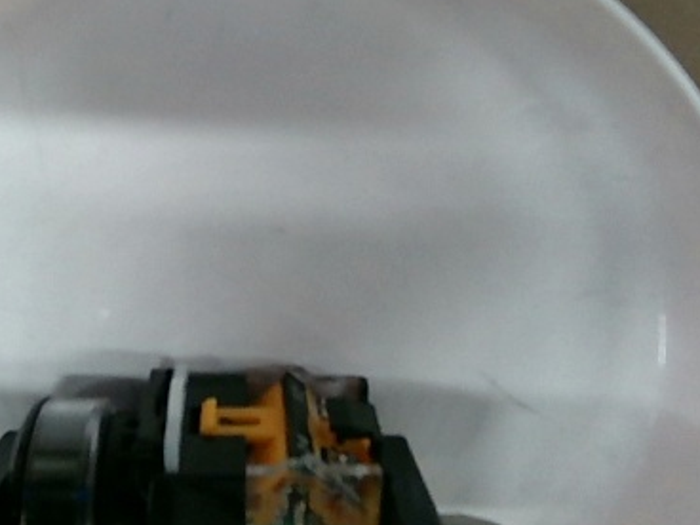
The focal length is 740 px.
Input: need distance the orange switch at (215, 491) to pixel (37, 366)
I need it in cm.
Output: About 4.6 cm.
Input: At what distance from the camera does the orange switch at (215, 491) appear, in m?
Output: About 0.127 m.
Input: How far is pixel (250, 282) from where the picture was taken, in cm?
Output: About 13.9 cm.
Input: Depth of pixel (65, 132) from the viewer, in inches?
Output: About 4.9 in.
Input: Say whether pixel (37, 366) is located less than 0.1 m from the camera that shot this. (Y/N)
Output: N.
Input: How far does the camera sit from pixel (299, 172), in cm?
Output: About 12.9 cm.
